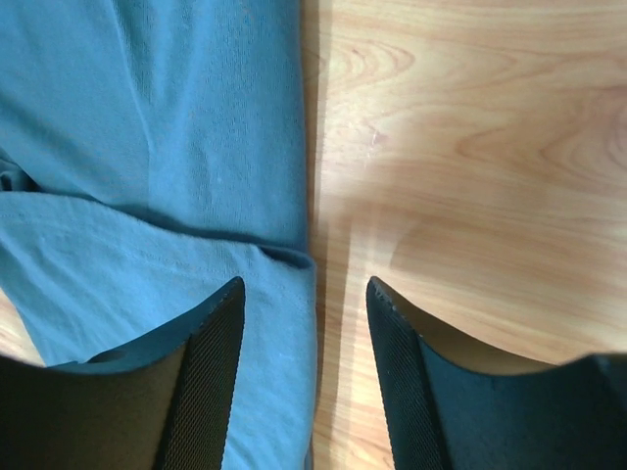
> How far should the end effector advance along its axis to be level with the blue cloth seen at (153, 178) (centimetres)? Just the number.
6.5
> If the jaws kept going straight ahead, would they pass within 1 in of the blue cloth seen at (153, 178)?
No.
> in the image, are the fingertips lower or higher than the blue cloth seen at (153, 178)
Lower.
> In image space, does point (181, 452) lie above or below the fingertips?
Below.
